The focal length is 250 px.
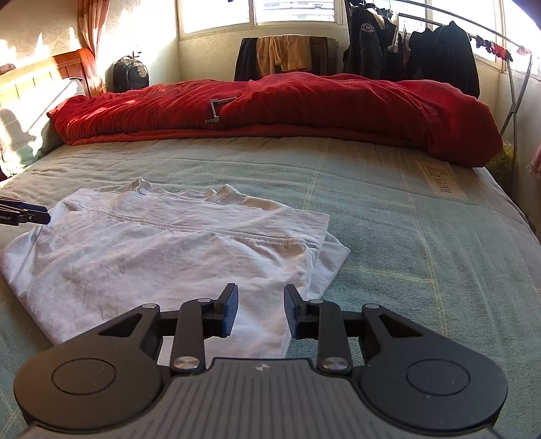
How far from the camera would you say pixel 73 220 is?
32.3 centimetres

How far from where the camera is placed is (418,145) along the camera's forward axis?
1.593 ft

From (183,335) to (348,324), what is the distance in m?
0.058

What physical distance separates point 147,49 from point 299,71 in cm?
141.6

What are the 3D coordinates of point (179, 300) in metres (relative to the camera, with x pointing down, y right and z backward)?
(0.057, -0.068, -0.198)

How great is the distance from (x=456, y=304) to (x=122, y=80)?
2084mm

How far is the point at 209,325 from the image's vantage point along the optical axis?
9.0 cm

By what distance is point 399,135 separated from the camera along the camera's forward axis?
0.490 meters

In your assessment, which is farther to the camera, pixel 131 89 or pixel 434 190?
pixel 131 89

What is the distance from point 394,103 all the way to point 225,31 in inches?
85.20

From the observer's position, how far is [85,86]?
1.105 m

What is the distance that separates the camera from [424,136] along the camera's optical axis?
457mm

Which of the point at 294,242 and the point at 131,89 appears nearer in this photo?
the point at 294,242

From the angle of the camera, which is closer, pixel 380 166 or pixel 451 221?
pixel 451 221

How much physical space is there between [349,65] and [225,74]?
1387mm

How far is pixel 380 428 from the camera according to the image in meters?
0.035

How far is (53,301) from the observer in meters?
0.198

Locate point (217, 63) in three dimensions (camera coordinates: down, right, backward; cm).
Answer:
(-161.0, -41.7, -198.7)

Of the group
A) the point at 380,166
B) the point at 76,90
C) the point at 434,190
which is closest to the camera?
the point at 434,190

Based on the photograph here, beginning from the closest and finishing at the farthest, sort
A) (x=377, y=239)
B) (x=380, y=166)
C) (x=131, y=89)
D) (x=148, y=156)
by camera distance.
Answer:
(x=377, y=239)
(x=380, y=166)
(x=148, y=156)
(x=131, y=89)

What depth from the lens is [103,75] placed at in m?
1.283

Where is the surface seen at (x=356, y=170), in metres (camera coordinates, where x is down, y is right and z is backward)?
(-0.108, 0.166, -0.410)

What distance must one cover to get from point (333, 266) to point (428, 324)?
10.8cm
